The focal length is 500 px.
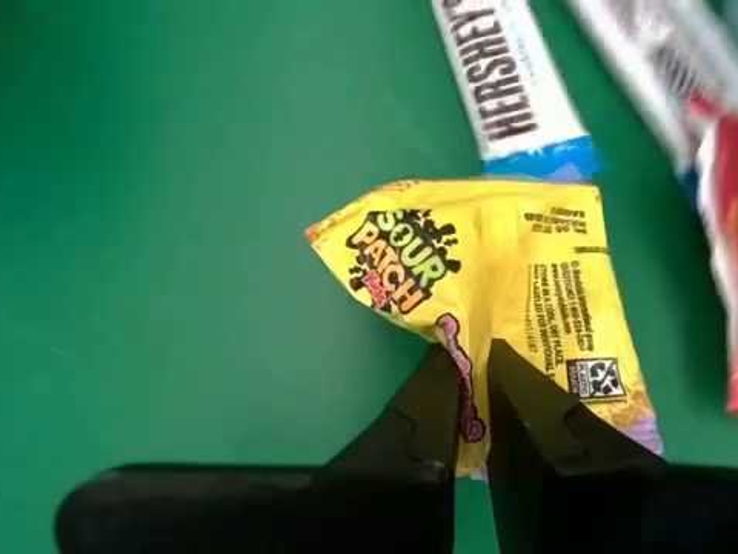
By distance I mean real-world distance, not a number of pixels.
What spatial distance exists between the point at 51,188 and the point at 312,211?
0.262 ft

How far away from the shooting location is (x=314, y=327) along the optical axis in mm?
140

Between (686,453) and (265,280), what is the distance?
123 millimetres

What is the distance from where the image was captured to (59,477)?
0.443 ft

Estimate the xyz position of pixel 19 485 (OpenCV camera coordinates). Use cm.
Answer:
(-9.2, 5.5, 13.5)

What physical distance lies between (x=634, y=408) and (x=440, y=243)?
5.5cm

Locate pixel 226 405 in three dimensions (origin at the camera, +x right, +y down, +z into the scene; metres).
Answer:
(-0.038, 0.035, 0.136)

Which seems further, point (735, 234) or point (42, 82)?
point (42, 82)

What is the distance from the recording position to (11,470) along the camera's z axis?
0.448 ft

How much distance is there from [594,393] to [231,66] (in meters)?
0.142

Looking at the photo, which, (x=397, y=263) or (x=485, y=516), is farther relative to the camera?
(x=485, y=516)

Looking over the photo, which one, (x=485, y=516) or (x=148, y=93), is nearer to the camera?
(x=485, y=516)

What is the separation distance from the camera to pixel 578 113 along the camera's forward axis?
0.150 m

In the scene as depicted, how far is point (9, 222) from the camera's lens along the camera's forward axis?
0.153 meters

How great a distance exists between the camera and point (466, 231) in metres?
0.104

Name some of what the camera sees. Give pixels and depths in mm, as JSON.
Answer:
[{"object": "blue-and-white bar", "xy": [506, 77], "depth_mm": 141}, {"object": "yellow candy packet", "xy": [488, 293], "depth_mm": 106}]

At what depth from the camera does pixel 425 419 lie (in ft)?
0.228

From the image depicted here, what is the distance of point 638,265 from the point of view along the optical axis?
0.137 m
